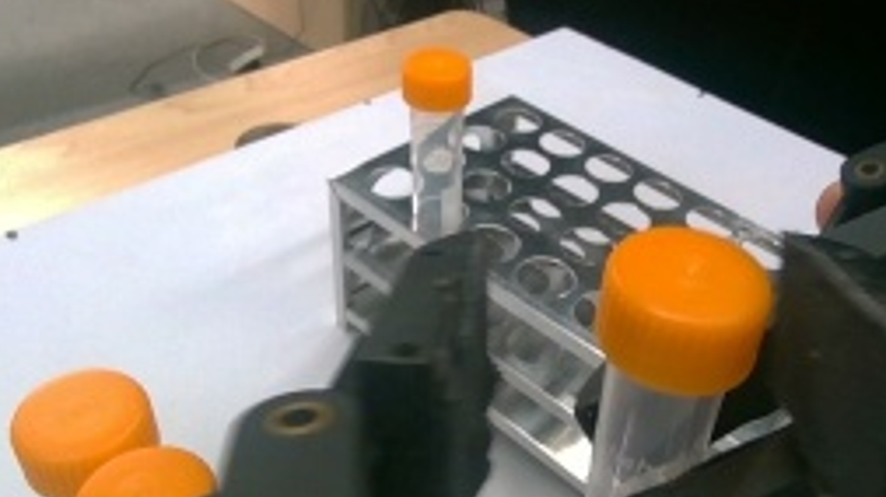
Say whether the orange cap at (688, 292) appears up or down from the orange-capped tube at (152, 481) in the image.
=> up
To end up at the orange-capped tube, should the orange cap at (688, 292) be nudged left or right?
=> left
